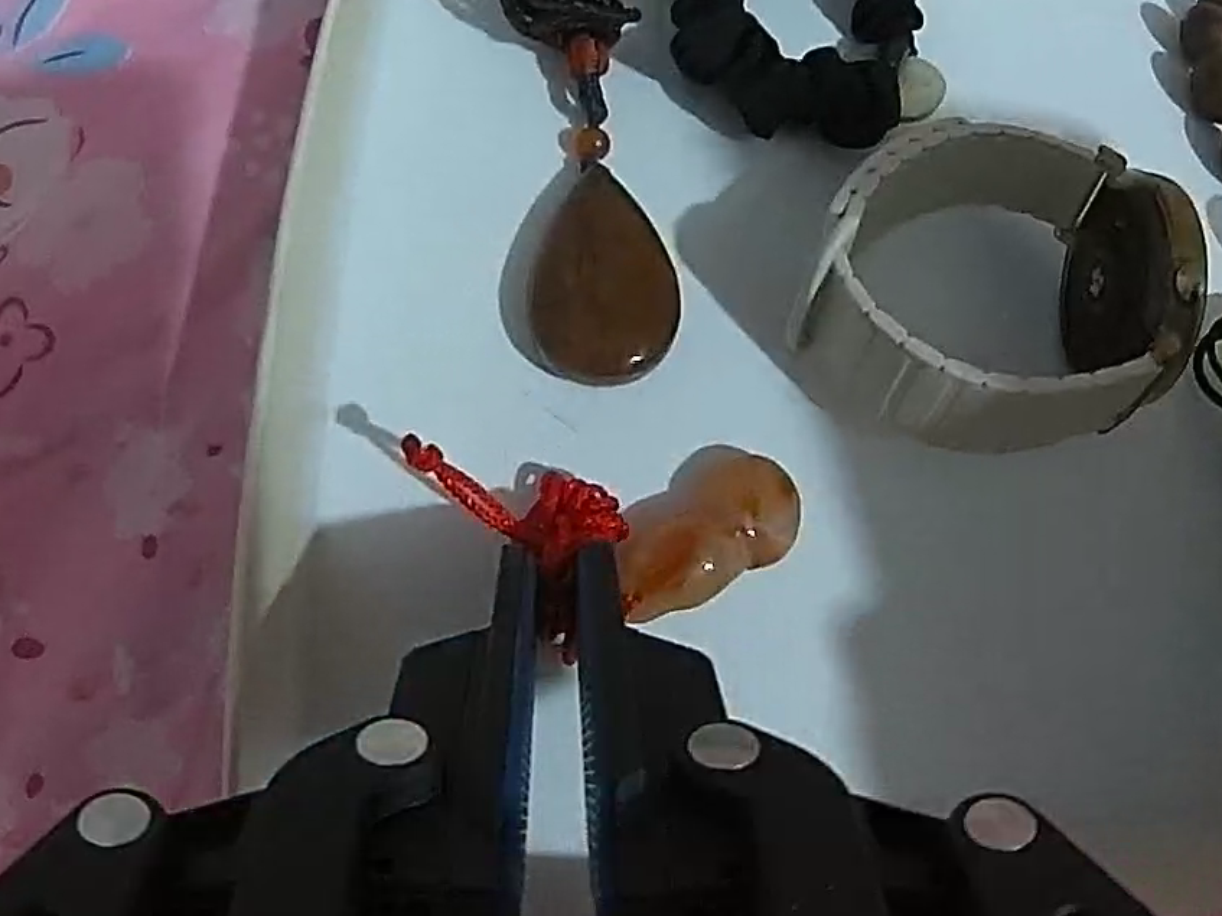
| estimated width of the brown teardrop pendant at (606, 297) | 2 centimeters |
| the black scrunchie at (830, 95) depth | 16 centimeters |
